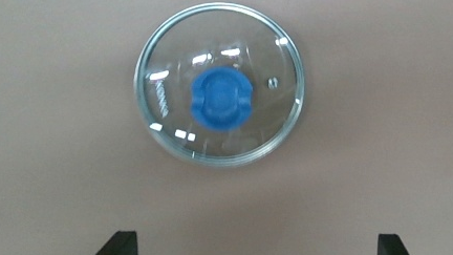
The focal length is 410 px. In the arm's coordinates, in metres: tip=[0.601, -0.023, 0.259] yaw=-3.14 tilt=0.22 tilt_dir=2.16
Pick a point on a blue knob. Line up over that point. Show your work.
Blue knob: at (222, 90)
Spot straight below the gripper: (243, 90)
Offset right in the picture ≈ -0.020 m
Offset up in the picture ≈ 0.001 m
Picture right, in the arm's axes = (cos(yaw), sin(yaw)) = (cos(-3.14), sin(-3.14)) = (-1.000, -0.002)
Picture up, in the arm's axes = (-sin(yaw), cos(yaw)) = (0.002, -1.000)
Move = offset right × picture right + offset up × picture up = -0.020 × (-1.000, -0.002) + 0.001 × (0.002, -1.000) = (0.020, -0.001) m
Target = tip + move = (0.601, -0.023) + (0.020, -0.001) = (0.621, -0.024) m
Length of the move = √(0.020² + (-0.001)²) = 0.02002 m
Lined up already (within 0.02 m)? 0.02002 ≥ 0.02, so no
